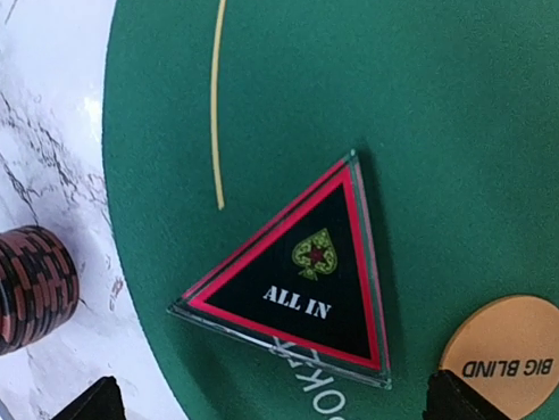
1. Estimate the distance from the camera to the point at (166, 84). In millimetres, please. Leave out the unit.
111
2. Give me the range from the camera to the point at (96, 59). In millimetres, please. Leave out the unit.
114
3. Work out how far the point at (25, 137) is from the camera's viewpoint. In millimetres, please. Leave out the unit.
121
4. What distance separates the point at (333, 369) from the camera, in millimetres? Leave out the unit.
113
